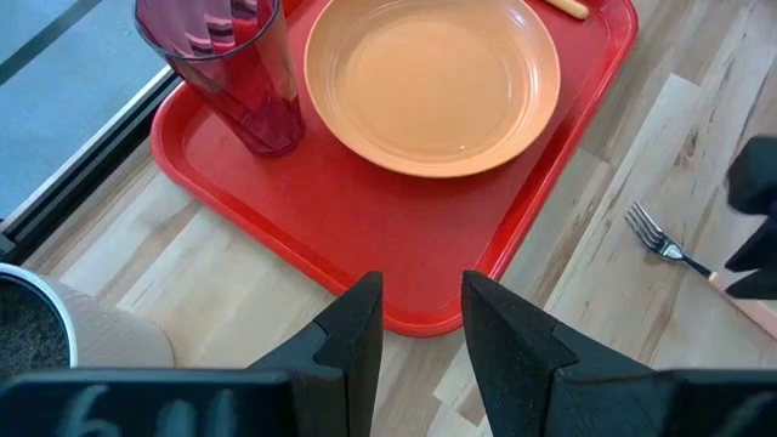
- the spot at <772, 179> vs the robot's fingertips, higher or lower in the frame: higher
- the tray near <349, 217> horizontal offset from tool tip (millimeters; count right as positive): -50
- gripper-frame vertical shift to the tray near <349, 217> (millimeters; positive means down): 66
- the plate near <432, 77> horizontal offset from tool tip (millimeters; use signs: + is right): 32
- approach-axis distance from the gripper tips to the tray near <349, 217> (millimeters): 249
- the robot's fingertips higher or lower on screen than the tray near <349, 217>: lower
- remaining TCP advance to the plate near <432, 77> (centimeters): 34
